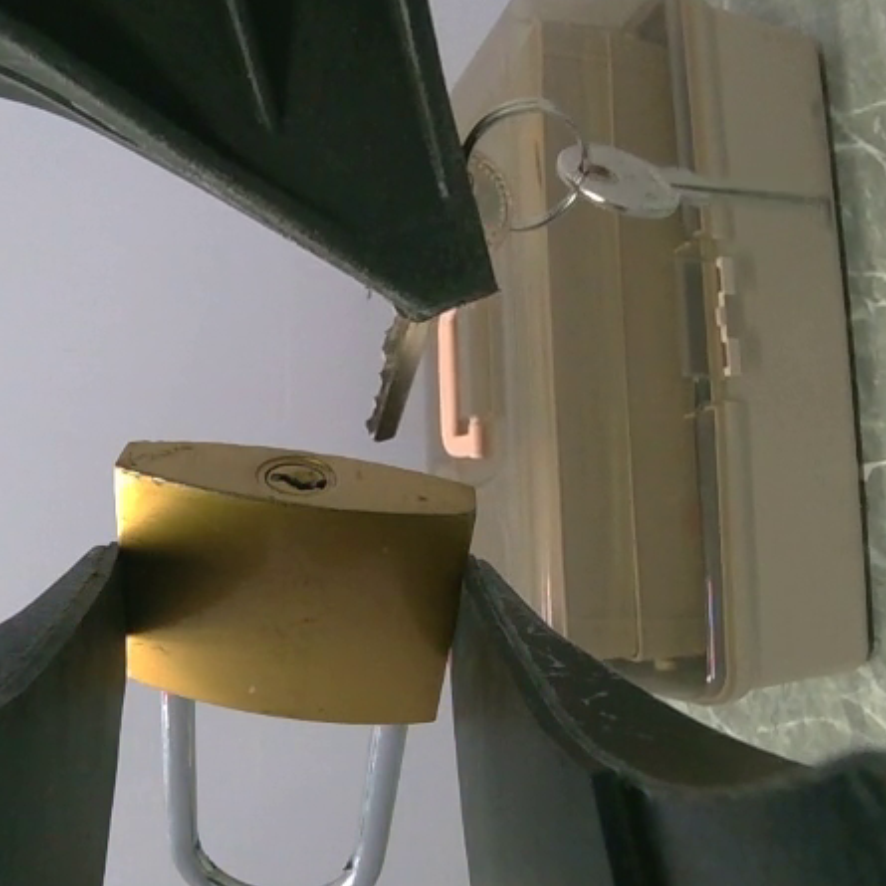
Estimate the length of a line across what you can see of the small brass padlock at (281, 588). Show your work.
Physical size ≈ 4.4 cm
Edges: (265, 712), (300, 452)
Size in pixels = √((300 − 265)² + (712 − 452)²) = 262 px
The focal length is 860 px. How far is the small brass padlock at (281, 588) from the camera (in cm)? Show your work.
Distance = focal length × physical size / size in pixels = 860 × 4.4 / 262 = 14.4 cm
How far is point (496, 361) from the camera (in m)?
0.531
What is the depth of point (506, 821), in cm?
10.1
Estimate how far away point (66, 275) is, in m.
0.711
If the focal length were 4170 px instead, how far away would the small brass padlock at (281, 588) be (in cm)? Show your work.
Distance = focal length × physical size / size in pixels = 4170 × 4.4 / 262 = 70.0 cm
